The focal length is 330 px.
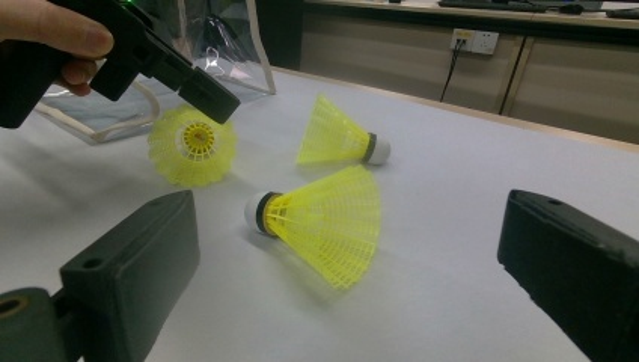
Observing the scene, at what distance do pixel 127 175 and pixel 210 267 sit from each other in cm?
13.9

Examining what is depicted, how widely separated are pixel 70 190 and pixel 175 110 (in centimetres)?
10.0

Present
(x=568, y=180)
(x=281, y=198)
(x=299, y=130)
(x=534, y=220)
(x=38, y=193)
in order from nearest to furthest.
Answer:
(x=534, y=220) < (x=281, y=198) < (x=38, y=193) < (x=568, y=180) < (x=299, y=130)

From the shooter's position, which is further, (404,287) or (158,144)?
(158,144)

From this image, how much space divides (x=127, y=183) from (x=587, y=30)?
4.938 ft

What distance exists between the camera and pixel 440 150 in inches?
13.03

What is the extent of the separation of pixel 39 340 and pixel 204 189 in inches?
8.55

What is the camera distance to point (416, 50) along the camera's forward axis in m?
1.480

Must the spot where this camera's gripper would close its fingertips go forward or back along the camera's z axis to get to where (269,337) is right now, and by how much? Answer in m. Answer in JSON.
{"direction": "forward", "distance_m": 0.039}

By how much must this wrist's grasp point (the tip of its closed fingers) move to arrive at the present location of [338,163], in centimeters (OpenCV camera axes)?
(0.9, -2.2, 18.6)

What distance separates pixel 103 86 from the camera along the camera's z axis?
20.7 cm

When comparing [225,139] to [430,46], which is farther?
[430,46]

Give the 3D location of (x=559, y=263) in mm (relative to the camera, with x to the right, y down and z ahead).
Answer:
(54, 19, 73)

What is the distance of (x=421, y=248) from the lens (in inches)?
8.12

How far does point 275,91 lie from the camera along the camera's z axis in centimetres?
47.3

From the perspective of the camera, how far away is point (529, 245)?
3.20 inches

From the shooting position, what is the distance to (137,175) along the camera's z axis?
10.68 inches

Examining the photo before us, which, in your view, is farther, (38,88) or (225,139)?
(225,139)

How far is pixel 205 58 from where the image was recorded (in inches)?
16.74

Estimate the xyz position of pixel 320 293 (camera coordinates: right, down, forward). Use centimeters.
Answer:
(0.1, 6.0, 17.3)

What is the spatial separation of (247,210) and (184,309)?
0.066 meters

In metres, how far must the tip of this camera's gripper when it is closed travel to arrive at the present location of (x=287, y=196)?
0.087

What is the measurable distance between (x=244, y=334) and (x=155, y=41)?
176 millimetres

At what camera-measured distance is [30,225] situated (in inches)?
8.40

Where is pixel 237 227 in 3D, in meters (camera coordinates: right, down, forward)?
(-0.054, 0.031, 0.218)

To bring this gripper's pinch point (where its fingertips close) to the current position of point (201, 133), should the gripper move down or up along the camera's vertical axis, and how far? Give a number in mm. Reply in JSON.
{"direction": "up", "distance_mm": 44}

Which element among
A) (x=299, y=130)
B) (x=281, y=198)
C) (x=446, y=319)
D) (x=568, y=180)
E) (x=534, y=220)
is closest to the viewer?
(x=534, y=220)
